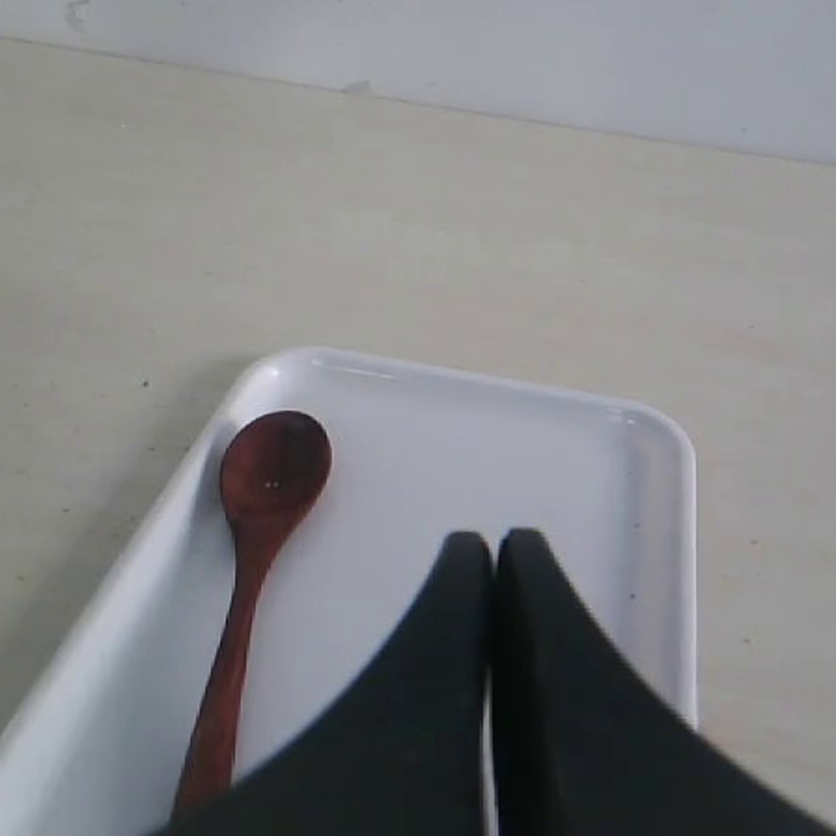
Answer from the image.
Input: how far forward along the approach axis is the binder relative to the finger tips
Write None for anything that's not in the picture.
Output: None
